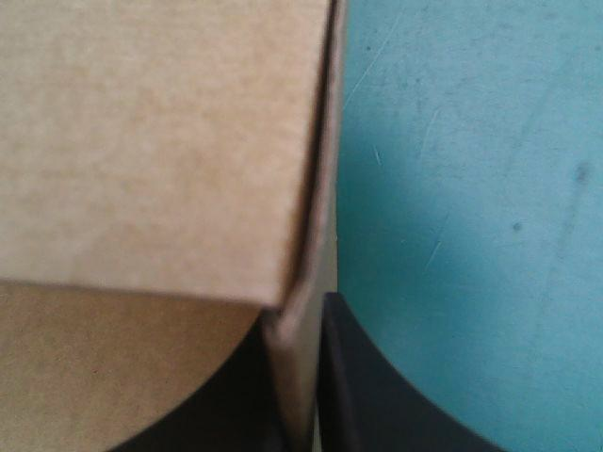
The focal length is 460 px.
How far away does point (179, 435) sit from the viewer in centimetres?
6.1

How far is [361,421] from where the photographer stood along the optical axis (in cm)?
6.7

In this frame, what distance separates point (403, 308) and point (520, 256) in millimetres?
61

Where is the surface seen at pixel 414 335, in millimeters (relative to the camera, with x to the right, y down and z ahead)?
(58, 67, 237)

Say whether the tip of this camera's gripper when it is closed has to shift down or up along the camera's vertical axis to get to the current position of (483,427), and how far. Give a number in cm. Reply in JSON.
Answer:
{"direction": "down", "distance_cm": 7.5}

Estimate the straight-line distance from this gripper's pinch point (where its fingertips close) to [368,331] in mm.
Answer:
130

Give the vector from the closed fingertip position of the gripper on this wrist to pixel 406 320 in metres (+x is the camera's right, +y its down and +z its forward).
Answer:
(0.053, 0.027, 0.116)

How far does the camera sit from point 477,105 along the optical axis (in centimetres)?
23.2

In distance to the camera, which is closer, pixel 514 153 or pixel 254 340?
pixel 254 340

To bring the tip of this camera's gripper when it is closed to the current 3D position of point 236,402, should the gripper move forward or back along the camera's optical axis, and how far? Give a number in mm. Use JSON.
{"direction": "back", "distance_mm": 51}

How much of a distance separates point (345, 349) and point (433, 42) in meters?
0.195

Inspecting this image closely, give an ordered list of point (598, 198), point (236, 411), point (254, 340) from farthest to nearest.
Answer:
1. point (598, 198)
2. point (254, 340)
3. point (236, 411)

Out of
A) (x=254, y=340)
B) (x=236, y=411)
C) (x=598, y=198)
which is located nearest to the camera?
(x=236, y=411)

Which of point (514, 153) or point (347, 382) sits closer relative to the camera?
point (347, 382)

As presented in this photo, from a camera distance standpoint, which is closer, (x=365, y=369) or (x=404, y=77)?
(x=365, y=369)

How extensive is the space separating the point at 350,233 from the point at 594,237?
4.45 inches

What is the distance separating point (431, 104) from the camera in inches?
9.39

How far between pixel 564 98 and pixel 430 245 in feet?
0.306

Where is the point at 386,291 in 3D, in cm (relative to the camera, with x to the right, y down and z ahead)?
(4.5, 4.5, 24.1)

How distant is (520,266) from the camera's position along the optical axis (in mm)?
224

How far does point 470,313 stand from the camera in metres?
0.230

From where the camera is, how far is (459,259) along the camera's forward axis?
23.2cm

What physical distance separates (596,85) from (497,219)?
76mm

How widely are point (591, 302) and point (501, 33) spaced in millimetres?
135

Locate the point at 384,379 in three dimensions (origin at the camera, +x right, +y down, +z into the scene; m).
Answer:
(0.014, 0.030, 0.080)

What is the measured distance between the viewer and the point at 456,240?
23.3cm

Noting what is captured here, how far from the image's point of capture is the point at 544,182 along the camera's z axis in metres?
0.223
